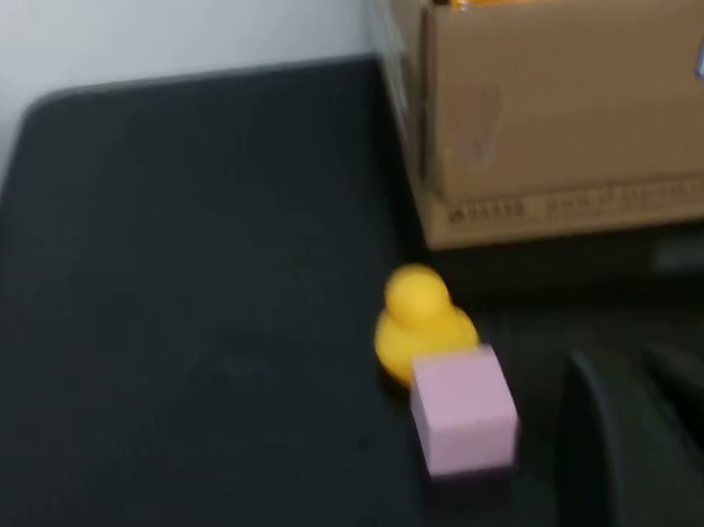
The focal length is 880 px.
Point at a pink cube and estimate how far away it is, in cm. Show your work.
Position in the image: (460, 399)
Opposite edges: (453, 353), (475, 471)
Apparent span = sqrt((475 - 453)**2 + (471 - 353)**2) = 120 px
Real span ~ 5.0 cm
Depth = focal length * real span / apparent span = 880 * 5.0 / 120 = 36.7 cm
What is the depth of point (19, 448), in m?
0.405
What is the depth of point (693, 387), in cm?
9.9
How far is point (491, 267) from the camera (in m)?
0.477
